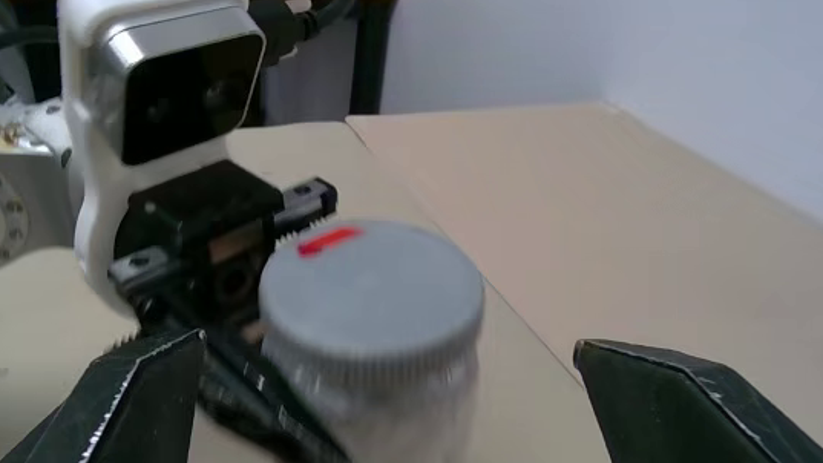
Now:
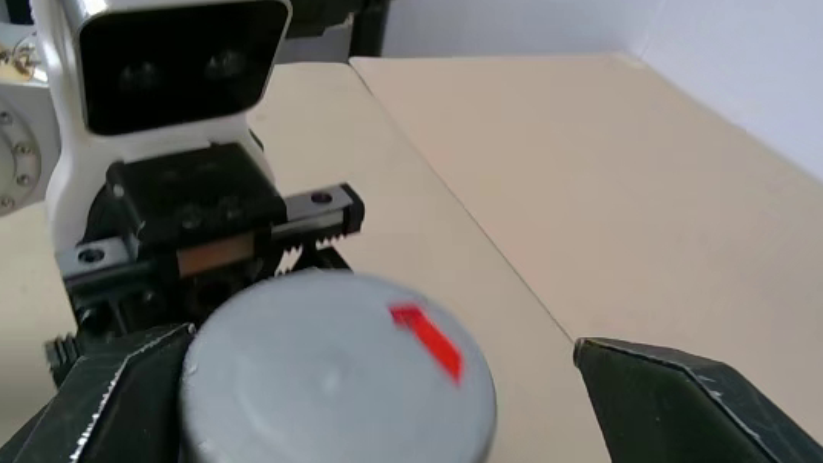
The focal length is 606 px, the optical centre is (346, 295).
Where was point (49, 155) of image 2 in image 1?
[35, 210]
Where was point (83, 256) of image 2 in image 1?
moved
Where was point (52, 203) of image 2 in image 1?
moved
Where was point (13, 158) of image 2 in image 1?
[3, 215]
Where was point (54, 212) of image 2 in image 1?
moved
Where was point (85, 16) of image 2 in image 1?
moved
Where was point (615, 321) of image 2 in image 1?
hidden
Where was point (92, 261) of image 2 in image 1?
moved
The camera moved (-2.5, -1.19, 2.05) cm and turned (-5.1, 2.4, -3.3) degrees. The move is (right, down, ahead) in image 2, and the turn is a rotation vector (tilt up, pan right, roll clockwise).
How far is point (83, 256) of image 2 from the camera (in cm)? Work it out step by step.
Same point in image 1: it moved, so can't triangulate
Estimated depth ≈ 14.0 cm
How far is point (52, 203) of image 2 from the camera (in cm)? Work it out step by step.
Same point in image 1: it moved, so can't triangulate
Estimated depth ≈ 15.6 cm
